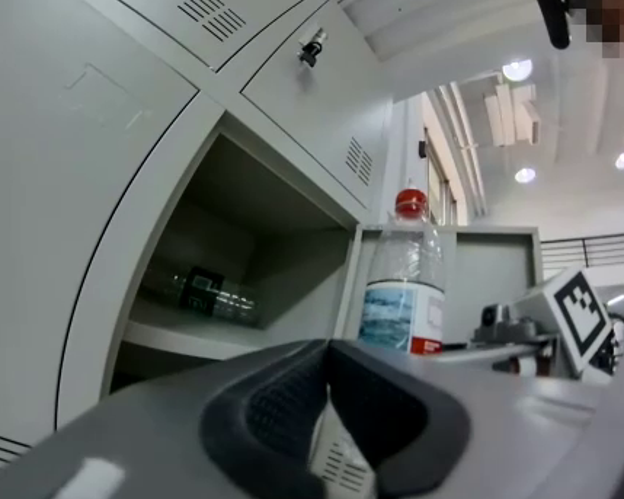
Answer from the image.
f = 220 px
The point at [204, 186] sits 40.0 centimeters from the camera.
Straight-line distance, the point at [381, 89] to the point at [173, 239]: 61.3 centimeters.
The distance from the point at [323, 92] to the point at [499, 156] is 590.7 centimeters.
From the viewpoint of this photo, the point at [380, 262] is 16.9 centimeters away.
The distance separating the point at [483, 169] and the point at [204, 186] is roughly 618.3 centimeters.
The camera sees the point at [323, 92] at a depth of 28.1 centimeters.
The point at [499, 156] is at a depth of 384.3 centimeters.
